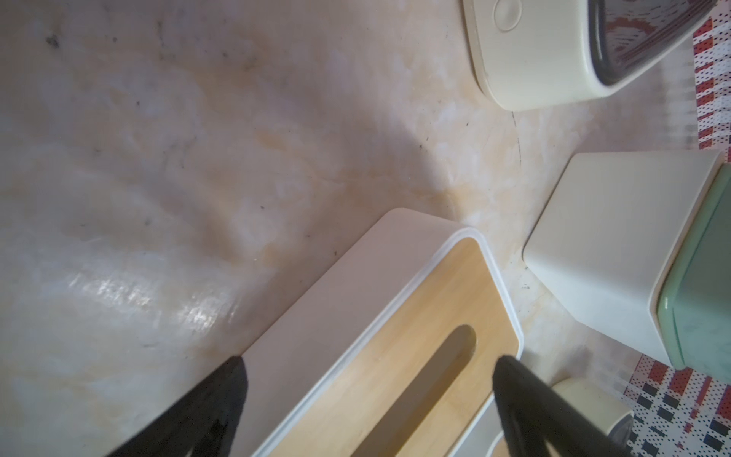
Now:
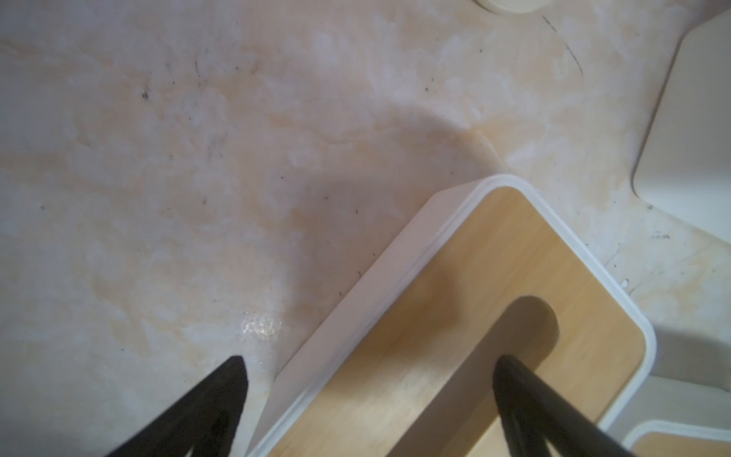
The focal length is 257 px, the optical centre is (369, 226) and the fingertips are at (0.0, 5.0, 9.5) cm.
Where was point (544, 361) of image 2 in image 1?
[463, 369]
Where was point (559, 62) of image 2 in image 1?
[510, 151]
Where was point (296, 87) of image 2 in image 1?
[299, 105]
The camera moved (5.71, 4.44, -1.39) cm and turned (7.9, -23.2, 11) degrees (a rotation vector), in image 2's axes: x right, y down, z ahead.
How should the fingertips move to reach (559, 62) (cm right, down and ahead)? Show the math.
Same point in image 1: (510, 151)
Lens distortion: small
Without the rotation = (510, 151) rotated by (-7.9, 23.2, -11) degrees = (660, 122)
Shift in x = 660 - 559 = 101 px
Pixels from centre = 660 - 369 = 291 px
Depth = (focal length · move right - pixels from centre · move ahead) / shift = (257 · 5.71 - 291 · (-1.39)) / 101 = (1467.47 - (-404.49)) / 101 = 1871.96 / 101 = 18.5 cm
Right of the camera ≈ 13.7 cm
Down from the camera ≈ -11.0 cm
From the fingertips = (right, down, depth) - fingertips = (13.7, -11.0, 18.5) - (0.0, 5.0, 9.5) = (13.7, -16.0, 9.0) cm
If I closed now, would that point be between the fingertips? no
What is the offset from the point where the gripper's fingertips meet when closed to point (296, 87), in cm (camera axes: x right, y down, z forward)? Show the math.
Same point in image 1: (299, 105)
Lens distortion: small
Without the rotation = (299, 105) rotated by (-7.9, 23.2, -11) degrees = (389, 154)
Shift in x = 389 - 296 = 93 px
Pixels from centre = 389 - 369 = 20 px
Depth = (focal length · move right - pixels from centre · move ahead) / shift = (257 · 5.71 - 20 · (-1.39)) / 93 = (1467.47 - (-27.8)) / 93 = 1495.27 / 93 = 16.1 cm
Right of the camera ≈ -4.5 cm
Down from the camera ≈ -8.2 cm
From the fingertips = (right, down, depth) - fingertips = (-4.5, -8.2, 16.1) - (0.0, 5.0, 9.5) = (-4.5, -13.2, 6.6) cm
If I closed now, would that point be between the fingertips? no
